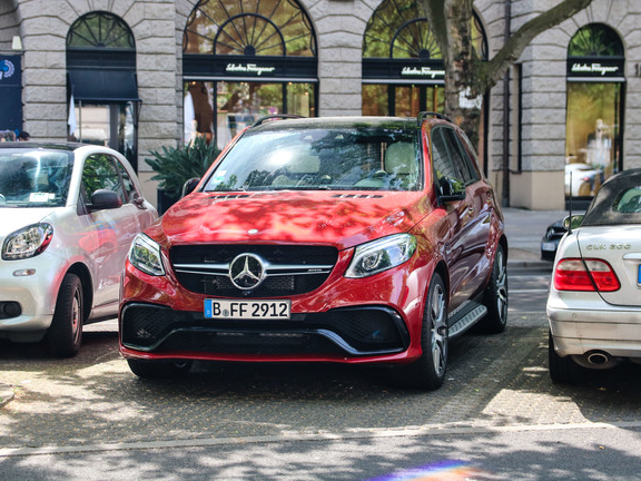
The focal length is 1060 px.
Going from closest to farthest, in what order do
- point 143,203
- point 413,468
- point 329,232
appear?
point 413,468
point 329,232
point 143,203

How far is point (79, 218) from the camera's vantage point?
8.21 meters

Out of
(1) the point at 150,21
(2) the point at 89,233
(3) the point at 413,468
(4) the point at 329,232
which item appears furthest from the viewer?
(1) the point at 150,21

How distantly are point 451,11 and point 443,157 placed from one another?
7.84m

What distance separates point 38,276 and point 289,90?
1965 centimetres

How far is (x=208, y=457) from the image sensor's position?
16.7 ft

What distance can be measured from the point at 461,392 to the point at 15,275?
127 inches

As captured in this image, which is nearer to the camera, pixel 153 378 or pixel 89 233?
pixel 153 378

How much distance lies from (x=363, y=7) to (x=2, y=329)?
796 inches

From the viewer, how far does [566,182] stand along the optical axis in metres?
27.2

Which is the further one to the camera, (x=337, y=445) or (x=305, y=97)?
(x=305, y=97)

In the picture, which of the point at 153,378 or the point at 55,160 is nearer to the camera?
the point at 153,378

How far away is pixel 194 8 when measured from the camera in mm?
25788

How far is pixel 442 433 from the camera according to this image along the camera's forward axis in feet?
18.1

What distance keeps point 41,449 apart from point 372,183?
2964mm

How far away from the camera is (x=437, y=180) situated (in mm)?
7326

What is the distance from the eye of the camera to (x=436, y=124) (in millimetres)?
8186

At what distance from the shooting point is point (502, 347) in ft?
27.2

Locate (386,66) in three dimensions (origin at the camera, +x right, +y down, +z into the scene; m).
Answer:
(1.68, -4.41, 26.86)

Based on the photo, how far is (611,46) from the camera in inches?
1060

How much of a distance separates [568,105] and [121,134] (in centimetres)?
1126

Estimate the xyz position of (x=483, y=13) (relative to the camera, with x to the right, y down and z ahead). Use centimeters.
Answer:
(420, -584, 2737)

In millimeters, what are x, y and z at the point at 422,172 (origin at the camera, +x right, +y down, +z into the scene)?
(698, -469, 7272)
